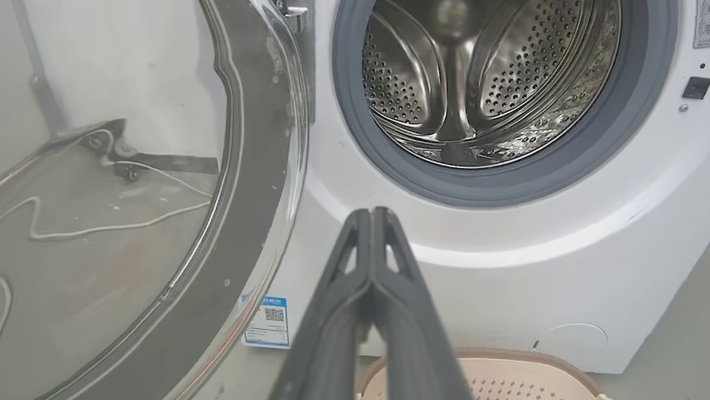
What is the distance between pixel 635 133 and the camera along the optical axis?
16.93 inches

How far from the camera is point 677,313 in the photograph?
2.524 feet

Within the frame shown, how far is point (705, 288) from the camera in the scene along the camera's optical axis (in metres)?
0.83

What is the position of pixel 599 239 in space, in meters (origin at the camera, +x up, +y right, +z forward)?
(-0.049, 0.301, 0.482)

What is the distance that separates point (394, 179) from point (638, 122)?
0.908ft

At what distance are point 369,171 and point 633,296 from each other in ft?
1.32

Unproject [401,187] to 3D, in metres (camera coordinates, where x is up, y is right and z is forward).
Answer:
(0.015, 0.057, 0.493)

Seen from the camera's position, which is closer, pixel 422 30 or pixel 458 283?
pixel 458 283

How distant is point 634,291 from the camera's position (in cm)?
52.4

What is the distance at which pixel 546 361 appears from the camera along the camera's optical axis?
505 mm

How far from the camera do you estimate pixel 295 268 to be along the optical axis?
0.55m

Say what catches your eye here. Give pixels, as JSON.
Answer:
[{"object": "door", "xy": [43, 242]}]

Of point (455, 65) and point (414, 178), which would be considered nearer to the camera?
point (414, 178)

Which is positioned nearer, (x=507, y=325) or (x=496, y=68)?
(x=507, y=325)

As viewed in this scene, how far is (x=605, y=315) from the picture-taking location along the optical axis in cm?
55.4

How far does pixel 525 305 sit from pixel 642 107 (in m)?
0.29

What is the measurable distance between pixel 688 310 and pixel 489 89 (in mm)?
614

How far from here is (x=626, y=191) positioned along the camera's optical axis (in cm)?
46.3
